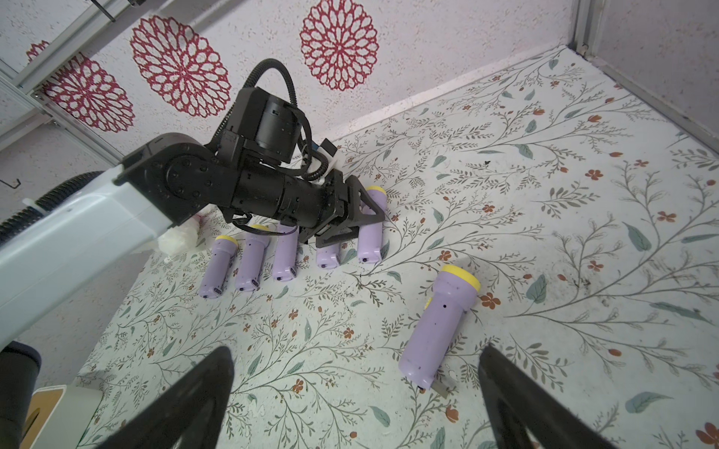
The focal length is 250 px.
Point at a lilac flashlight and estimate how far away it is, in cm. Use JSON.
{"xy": [255, 242], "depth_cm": 49.4}
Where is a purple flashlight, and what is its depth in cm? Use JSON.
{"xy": [285, 253], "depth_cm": 44.3}
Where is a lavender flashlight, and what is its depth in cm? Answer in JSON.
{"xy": [225, 244], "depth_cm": 53.3}
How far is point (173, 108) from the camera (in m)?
0.654
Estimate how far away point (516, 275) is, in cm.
29.2
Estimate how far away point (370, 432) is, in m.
0.265
